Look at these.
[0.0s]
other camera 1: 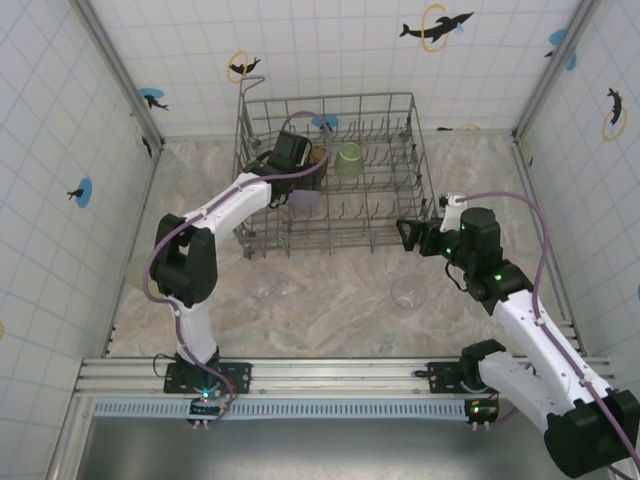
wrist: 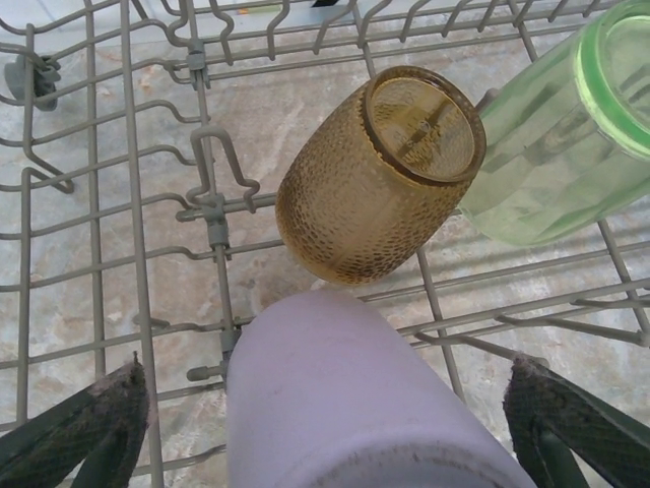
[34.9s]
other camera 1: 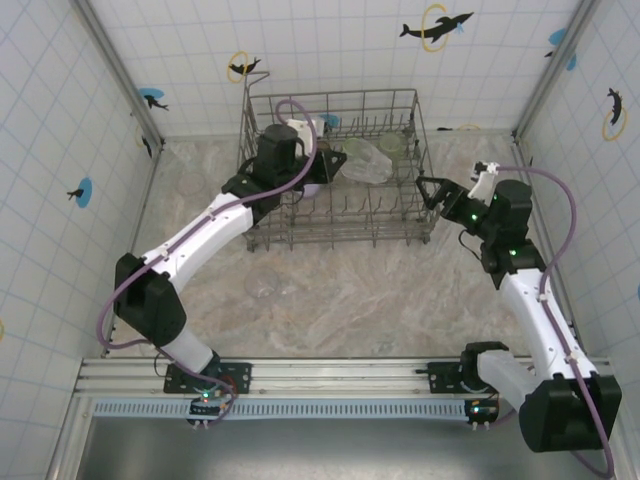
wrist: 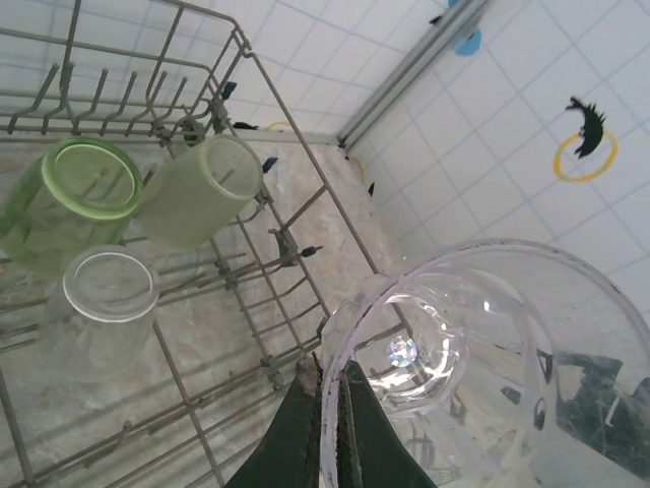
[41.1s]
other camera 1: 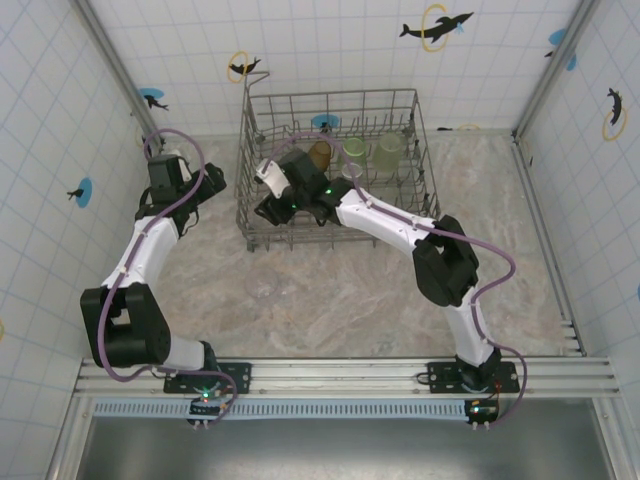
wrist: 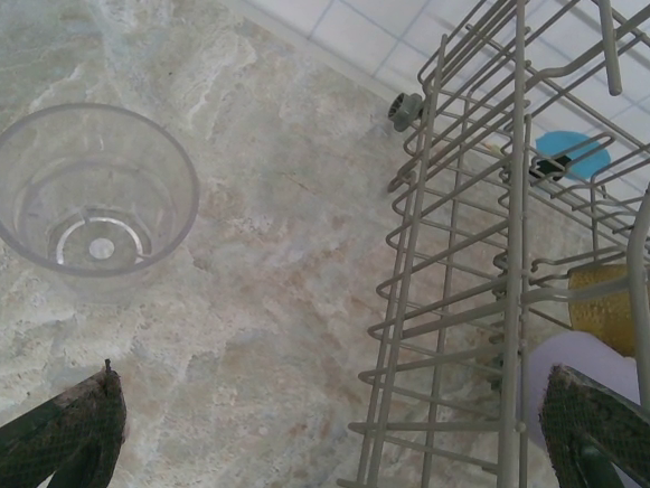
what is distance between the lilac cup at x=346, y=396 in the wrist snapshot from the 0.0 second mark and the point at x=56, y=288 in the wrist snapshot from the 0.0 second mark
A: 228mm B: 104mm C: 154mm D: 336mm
A
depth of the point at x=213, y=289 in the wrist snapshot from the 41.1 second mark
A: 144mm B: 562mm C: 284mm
C
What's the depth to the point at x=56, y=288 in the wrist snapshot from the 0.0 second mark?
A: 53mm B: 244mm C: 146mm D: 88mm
B
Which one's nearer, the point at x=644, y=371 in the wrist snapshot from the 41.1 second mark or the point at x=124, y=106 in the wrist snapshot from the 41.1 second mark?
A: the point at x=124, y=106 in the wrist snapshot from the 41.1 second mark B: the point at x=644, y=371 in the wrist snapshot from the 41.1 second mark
B
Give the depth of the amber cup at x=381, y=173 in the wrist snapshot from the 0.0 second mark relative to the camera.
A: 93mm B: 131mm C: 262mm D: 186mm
B
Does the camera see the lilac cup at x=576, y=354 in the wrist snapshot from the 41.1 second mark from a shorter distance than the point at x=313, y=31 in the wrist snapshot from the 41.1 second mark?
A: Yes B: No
A
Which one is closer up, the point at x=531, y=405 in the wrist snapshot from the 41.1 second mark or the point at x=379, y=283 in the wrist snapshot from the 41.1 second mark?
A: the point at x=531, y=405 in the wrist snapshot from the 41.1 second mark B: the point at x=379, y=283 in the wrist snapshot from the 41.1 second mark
A
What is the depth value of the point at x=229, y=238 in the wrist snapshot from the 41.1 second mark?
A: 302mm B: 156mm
A
